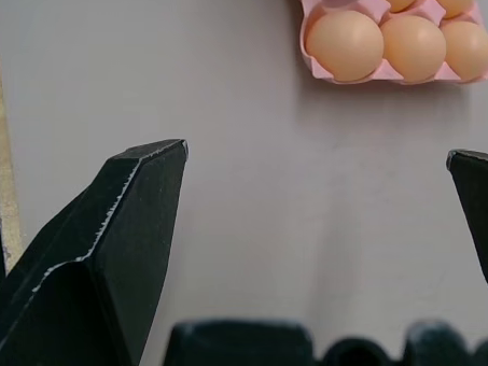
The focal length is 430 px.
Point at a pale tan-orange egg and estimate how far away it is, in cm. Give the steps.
Location: (344, 41)
Endpoints: (321, 18), (374, 69)
Span in the image = √((374 − 321)² + (69 − 18)²) = 74 px
True span ≈ 3.9 cm
Depth = focal length × true span ÷ span in the image = 430 × 3.9 ÷ 74 = 22.7 cm
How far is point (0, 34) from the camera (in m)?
0.195
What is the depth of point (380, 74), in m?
0.229
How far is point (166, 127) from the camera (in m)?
0.201
